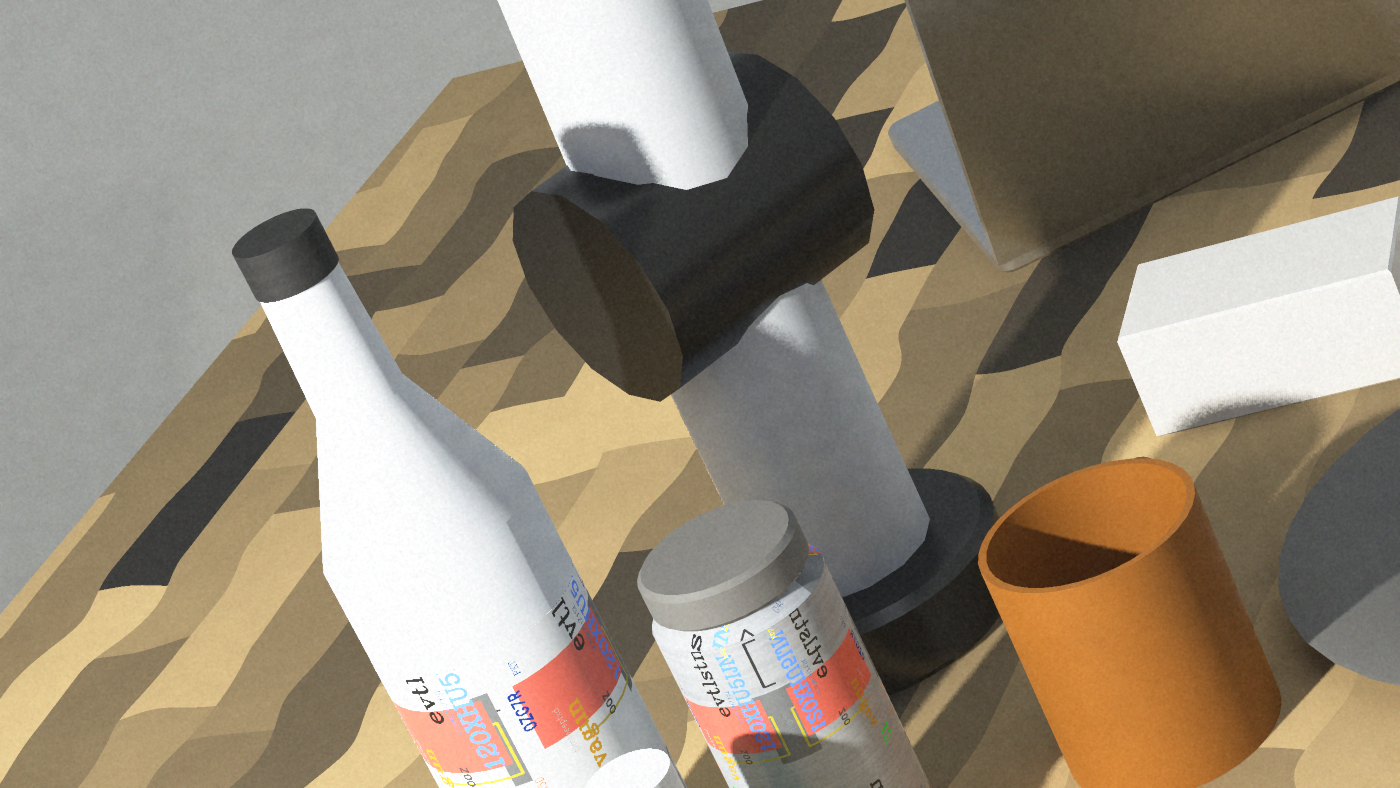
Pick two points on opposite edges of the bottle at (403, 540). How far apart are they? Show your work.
Physical span ≈ 7.5 cm
Opposite edges: (327, 580), (528, 477)
Span in pixels = √((528 − 327)² + (580 − 477)²) = 226 px
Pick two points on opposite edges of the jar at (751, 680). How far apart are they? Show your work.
Physical span ≈ 6.1 cm
Opposite edges: (691, 709), (857, 631)
Span in pixels = √((857 − 691)² + (709 − 631)²) = 183 px
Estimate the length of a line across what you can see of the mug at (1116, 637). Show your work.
Physical span ≈ 7.7 cm
Opposite edges: (1027, 675), (1236, 586)
Span in pixels = √((1236 − 1027)² + (675 − 586)²) = 227 px
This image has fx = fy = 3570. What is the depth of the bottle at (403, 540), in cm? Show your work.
Distance from the camera = focal length × physical span ÷ span in pixels = 3570 × 7.5 ÷ 226 = 118.5 cm
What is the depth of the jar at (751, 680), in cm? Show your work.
Distance from the camera = focal length × physical span ÷ span in pixels = 3570 × 6.1 ÷ 183 = 119.0 cm
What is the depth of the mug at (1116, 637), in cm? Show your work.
Distance from the camera = focal length × physical span ÷ span in pixels = 3570 × 7.7 ÷ 227 = 121.1 cm
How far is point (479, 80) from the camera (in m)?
2.173
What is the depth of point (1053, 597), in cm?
118.6
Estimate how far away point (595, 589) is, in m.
1.526
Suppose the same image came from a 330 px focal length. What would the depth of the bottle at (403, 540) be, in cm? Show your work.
Distance from the camera = focal length × physical span ÷ span in pixels = 330 × 7.5 ÷ 226 = 11.0 cm
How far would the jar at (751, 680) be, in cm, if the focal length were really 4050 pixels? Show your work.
Distance from the camera = focal length × physical span ÷ span in pixels = 4050 × 6.1 ÷ 183 = 135.0 cm
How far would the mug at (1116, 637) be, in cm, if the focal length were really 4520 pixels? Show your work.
Distance from the camera = focal length × physical span ÷ span in pixels = 4520 × 7.7 ÷ 227 = 153.3 cm
